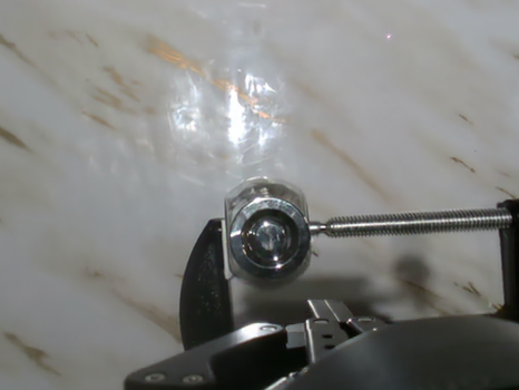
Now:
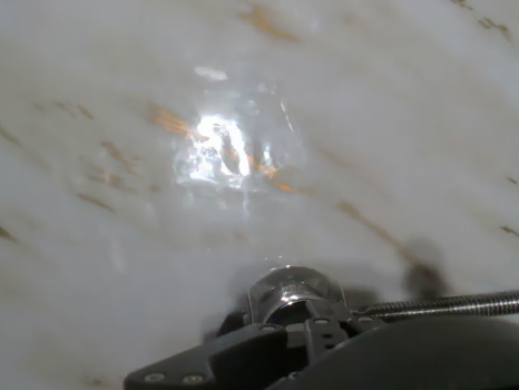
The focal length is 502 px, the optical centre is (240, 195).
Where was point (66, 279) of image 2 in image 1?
[72, 185]
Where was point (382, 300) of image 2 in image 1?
[342, 214]
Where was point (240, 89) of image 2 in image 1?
[228, 26]
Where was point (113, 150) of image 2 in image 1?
[115, 76]
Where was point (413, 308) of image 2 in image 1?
[367, 221]
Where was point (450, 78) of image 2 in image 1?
[415, 24]
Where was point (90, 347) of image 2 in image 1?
[91, 244]
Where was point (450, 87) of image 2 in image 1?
[414, 32]
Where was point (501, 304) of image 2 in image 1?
[443, 221]
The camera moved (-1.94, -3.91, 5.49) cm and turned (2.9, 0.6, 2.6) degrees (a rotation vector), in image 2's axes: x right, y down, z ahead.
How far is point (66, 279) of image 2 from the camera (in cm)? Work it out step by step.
Match in image 1: (72, 185)
Lens distortion: small
With the camera's turn undone = (72, 185) rotated by (-2.9, -0.6, -2.6) degrees = (66, 218)
Disparity in y = 218 - 279 = -61 px
Pixels from centre = 218 - 195 = 23 px
Depth = (focal length * move down - pixels from centre * move ahead) / disparity = (502 * (-3.91) - 23 * 5.49) / (-61) = (-1962.82 - 126.27) / (-61) = -2089.09 / (-61) = 34.2 cm
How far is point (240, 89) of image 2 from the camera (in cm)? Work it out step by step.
Match in image 1: (228, 26)
Lens distortion: small
With the camera's turn undone = (228, 26) rotated by (-2.9, -0.6, -2.6) degrees = (216, 55)
Disparity in y = 55 - 89 = -34 px
Pixels from centre = 55 - 195 = -140 px
Depth = (focal length * move down - pixels from centre * move ahead) / disparity = (502 * (-3.91) - (-140) * 5.49) / (-34) = (-1962.82 - (-768.6)) / (-34) = -1194.22 / (-34) = 35.1 cm
